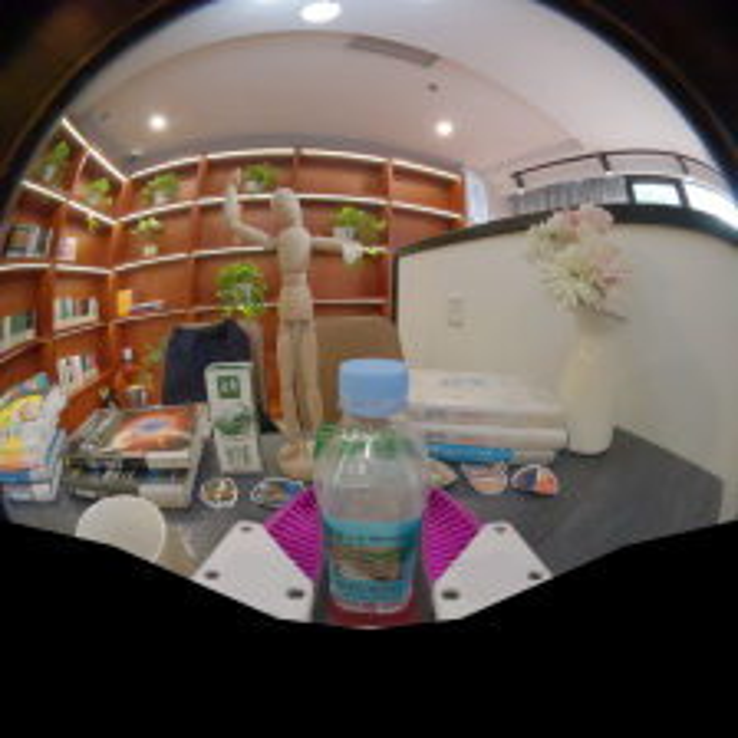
measured depth of the point at (146,512) (mm): 122
the point at (545,495) z-depth (mm): 250
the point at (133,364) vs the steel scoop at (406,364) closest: not found
white book pixel: (489,410)
